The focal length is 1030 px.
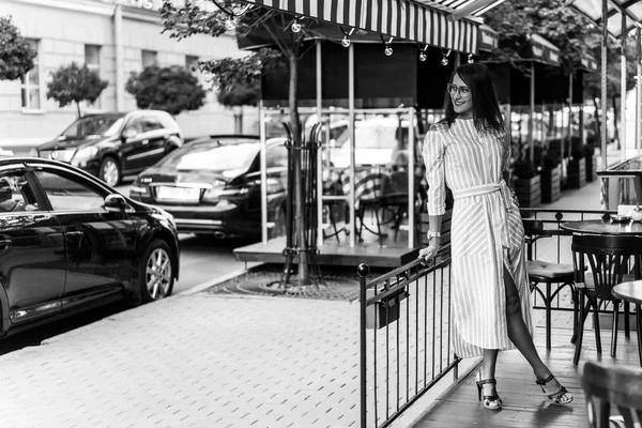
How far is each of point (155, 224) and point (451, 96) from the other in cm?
519

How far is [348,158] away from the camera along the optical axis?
13.6 meters

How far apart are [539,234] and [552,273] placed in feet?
2.26

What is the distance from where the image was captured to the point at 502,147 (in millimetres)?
5801

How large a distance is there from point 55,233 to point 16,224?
17.0 inches

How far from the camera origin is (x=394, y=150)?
45.6 ft

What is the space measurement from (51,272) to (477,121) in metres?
4.30

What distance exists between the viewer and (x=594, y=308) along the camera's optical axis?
7.00 m

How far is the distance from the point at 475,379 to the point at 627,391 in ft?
11.5

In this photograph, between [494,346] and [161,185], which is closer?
[494,346]

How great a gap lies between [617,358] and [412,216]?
5.32 m

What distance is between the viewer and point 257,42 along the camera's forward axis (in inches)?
481

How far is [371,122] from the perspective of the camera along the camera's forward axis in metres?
13.5

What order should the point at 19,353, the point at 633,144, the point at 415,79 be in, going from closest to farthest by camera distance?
the point at 19,353 < the point at 415,79 < the point at 633,144

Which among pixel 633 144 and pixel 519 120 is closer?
pixel 633 144

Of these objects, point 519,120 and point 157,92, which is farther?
point 157,92

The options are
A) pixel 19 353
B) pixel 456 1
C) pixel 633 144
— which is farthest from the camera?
pixel 633 144

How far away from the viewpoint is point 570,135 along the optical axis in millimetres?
26594

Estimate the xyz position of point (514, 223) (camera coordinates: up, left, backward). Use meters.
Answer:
(-0.05, -1.08, -5.79)

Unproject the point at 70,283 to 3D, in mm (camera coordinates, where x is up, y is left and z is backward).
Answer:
(-589, 2141, -8812)

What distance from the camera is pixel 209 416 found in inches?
251

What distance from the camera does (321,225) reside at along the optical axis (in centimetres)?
1284

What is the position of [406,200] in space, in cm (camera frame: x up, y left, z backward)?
(17, -109, -1320)
